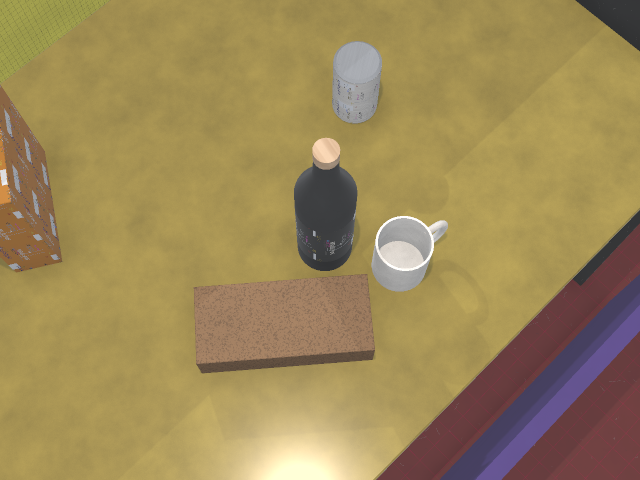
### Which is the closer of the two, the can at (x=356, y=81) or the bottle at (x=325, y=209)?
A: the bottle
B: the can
A: the bottle

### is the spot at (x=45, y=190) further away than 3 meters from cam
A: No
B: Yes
A: No

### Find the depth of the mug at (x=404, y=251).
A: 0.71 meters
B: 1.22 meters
B: 1.22 meters

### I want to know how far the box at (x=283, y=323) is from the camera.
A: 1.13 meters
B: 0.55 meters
A: 1.13 meters

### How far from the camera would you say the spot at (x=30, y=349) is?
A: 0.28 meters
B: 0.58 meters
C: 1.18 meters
C: 1.18 meters

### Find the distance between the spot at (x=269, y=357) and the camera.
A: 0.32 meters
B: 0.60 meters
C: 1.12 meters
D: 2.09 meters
C: 1.12 meters

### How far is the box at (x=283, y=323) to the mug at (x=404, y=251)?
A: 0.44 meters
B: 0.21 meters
B: 0.21 meters

